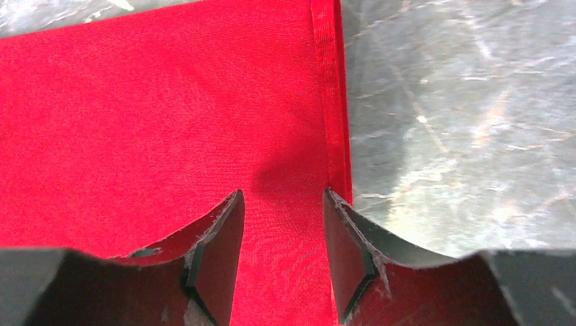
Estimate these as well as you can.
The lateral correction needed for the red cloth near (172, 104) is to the left.
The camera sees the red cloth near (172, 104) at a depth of 15.7 centimeters.
